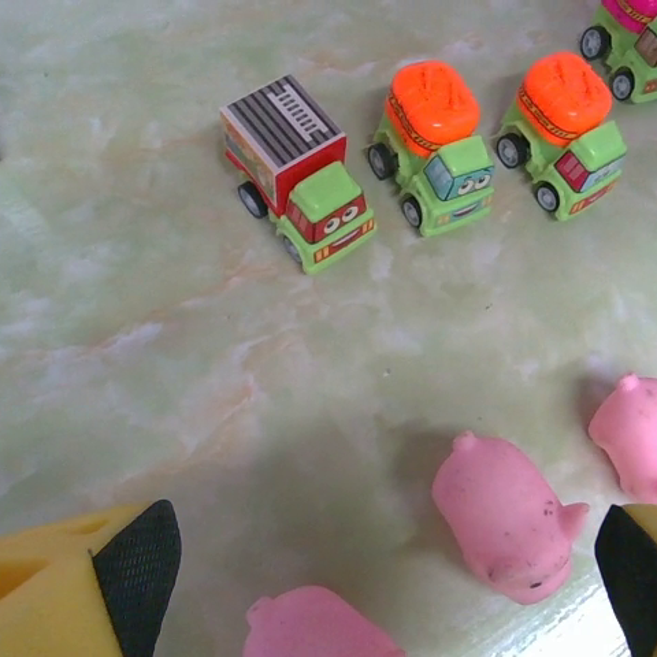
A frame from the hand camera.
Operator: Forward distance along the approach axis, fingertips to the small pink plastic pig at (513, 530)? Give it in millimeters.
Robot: About 28 mm along the axis.
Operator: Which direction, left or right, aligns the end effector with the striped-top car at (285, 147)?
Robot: Left!
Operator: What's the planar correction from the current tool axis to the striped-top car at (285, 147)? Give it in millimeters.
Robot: In gripper coordinates, pointing the fingers straight at the striped-top car at (285, 147) calls for a shift of 32 mm left and 43 mm up.
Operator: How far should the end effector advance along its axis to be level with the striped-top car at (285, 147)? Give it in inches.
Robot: Looks like 3.6 in.
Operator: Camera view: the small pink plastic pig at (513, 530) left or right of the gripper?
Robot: Right.
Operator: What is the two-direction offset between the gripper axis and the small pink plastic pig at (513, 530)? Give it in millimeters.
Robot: Move the gripper 32 mm right and 42 mm down.
